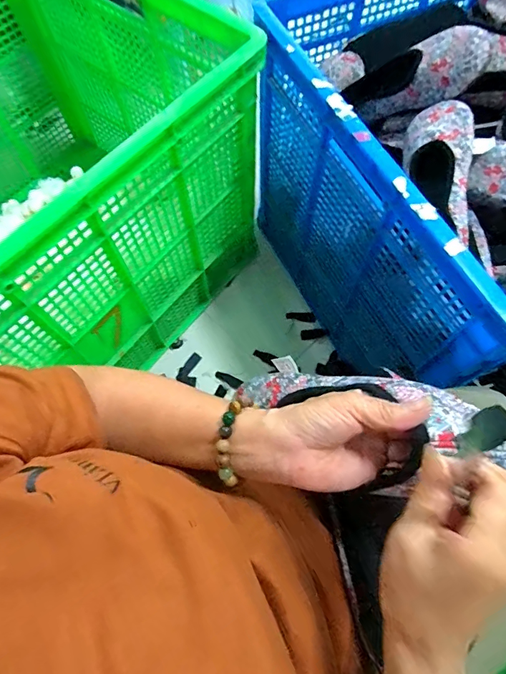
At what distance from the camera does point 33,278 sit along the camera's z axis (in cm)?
53.5

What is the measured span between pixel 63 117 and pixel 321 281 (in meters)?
0.880

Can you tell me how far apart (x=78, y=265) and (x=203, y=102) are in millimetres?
288

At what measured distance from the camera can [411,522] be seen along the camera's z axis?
23.1 cm

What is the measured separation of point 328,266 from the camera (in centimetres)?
84.9

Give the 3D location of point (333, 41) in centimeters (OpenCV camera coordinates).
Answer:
(15.4, -56.2, 78.7)

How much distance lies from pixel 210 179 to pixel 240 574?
0.645 meters

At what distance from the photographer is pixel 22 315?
1.815 feet

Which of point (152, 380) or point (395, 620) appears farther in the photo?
point (152, 380)

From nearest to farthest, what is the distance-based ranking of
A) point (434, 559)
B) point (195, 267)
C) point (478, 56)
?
point (434, 559) < point (478, 56) < point (195, 267)

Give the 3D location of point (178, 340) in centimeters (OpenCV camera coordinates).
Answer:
(-17.6, 0.9, 99.4)

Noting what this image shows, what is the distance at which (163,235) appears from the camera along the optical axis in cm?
71.8

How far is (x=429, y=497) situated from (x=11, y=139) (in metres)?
1.231

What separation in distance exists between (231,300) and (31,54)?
0.735 metres

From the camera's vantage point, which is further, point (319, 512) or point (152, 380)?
point (319, 512)

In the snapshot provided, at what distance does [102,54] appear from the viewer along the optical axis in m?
0.915

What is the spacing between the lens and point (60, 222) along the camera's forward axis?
50.7cm

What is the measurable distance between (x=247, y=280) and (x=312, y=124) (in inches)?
17.31

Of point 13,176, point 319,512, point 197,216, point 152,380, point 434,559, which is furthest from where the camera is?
point 13,176

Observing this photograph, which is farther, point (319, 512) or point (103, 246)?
point (103, 246)

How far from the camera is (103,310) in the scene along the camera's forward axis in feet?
2.276

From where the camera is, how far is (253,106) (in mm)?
703

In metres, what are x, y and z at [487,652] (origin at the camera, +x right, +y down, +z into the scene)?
(0.242, 0.324, 0.418)
